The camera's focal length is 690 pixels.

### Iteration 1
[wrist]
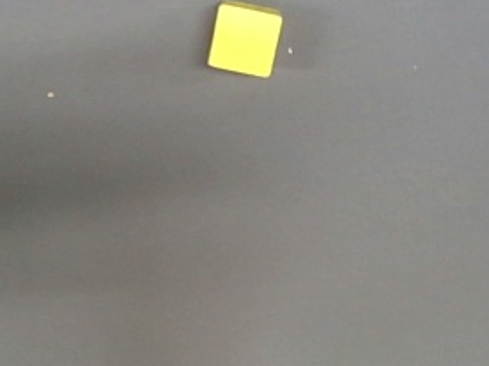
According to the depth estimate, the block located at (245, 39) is 0.533 m from the camera.

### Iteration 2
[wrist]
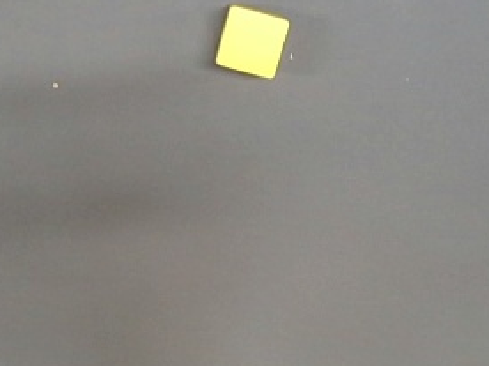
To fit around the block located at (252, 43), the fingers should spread 0.053 m.
